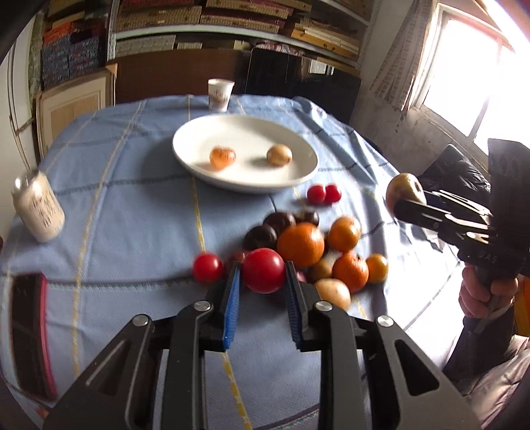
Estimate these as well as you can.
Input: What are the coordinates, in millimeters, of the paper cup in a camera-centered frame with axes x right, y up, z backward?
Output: [-110, 337, -445]
